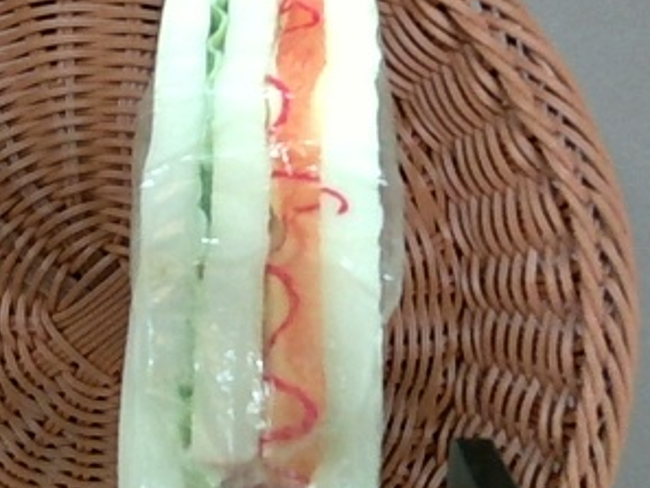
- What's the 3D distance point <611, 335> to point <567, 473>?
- 4.0 cm.
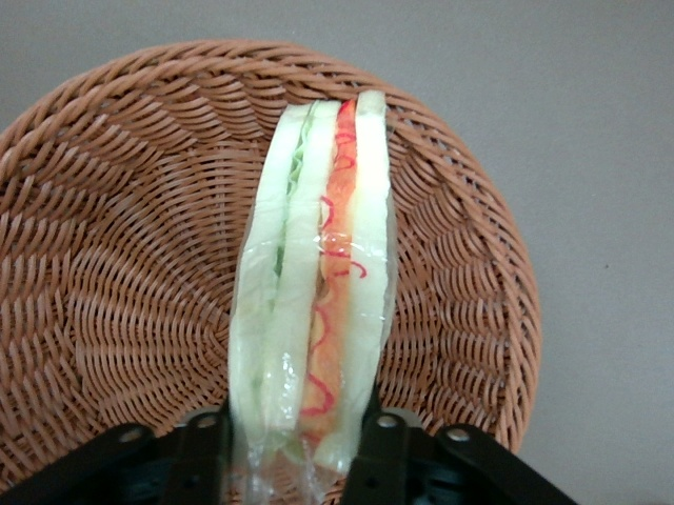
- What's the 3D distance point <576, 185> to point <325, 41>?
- 17.2 cm.
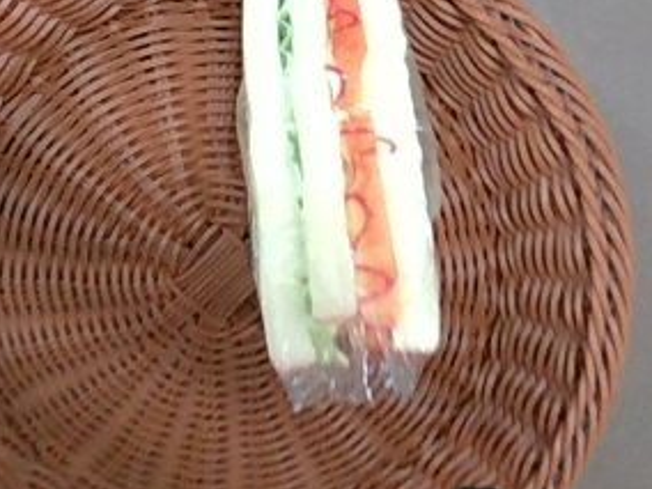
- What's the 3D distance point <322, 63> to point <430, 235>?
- 6.1 cm.
